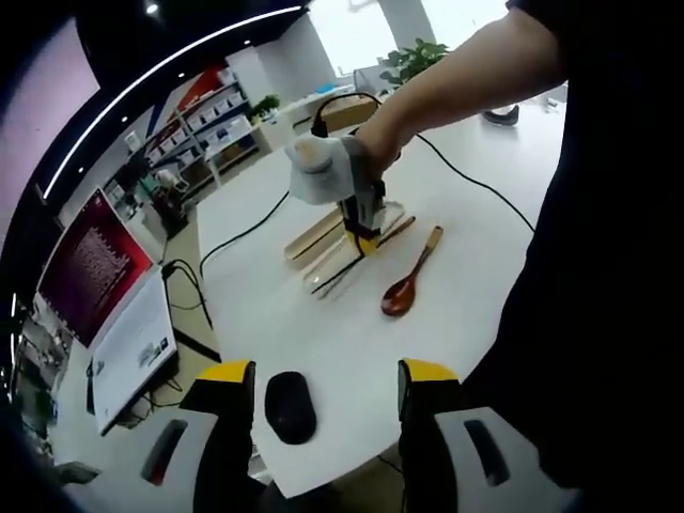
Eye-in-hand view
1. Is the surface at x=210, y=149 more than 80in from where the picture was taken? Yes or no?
yes
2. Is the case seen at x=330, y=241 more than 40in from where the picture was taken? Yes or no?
no
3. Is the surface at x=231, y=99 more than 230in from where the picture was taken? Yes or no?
no
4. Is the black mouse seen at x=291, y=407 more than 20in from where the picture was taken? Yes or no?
no
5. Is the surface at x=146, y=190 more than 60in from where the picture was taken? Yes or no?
yes
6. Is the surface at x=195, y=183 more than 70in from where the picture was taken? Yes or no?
yes
